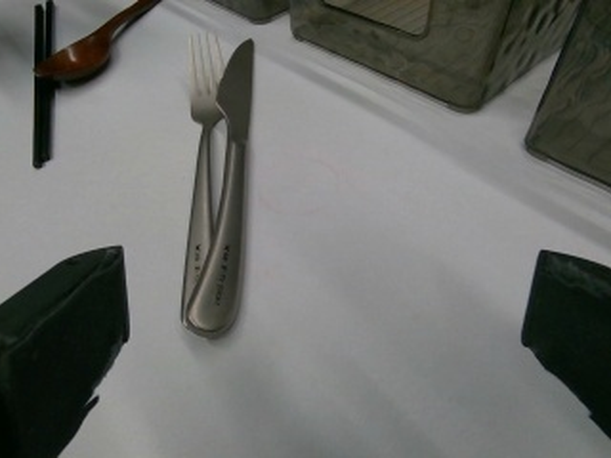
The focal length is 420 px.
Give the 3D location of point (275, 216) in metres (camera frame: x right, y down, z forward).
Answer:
(-0.014, -0.006, 0.190)

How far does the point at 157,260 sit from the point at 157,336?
0.120 ft

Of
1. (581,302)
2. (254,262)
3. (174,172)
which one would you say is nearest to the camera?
(581,302)

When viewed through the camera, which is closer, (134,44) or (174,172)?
(174,172)

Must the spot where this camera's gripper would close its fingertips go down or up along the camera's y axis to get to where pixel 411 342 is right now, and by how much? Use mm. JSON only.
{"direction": "down", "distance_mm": 32}

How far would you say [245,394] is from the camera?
0.140m

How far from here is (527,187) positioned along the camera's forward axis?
191 mm

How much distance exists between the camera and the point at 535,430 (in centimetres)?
12.9

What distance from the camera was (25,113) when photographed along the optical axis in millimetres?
259

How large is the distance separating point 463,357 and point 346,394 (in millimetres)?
42

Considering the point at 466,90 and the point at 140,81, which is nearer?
the point at 466,90

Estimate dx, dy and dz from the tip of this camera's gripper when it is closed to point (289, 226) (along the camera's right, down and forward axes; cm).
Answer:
(-1.0, -1.0, 7.3)

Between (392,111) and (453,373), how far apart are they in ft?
0.474

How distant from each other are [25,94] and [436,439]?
1.042ft

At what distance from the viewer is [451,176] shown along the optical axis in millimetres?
198

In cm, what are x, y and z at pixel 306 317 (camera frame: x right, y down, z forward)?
(0.0, 3.4, 15.7)

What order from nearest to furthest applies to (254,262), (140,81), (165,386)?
(165,386), (254,262), (140,81)

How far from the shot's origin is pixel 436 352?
0.479 feet

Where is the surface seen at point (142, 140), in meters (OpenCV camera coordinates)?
(-0.094, -0.051, 0.232)

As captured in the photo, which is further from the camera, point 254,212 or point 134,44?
point 134,44

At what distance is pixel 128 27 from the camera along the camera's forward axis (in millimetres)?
325

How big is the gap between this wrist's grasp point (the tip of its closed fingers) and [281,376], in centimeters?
5.4

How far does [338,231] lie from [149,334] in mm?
88

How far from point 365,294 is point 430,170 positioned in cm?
7.6

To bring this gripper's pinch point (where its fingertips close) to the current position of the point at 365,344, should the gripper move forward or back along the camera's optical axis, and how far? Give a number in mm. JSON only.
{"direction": "forward", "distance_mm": 37}

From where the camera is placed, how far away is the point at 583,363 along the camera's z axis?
0.077 meters

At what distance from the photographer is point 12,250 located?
18.7 centimetres
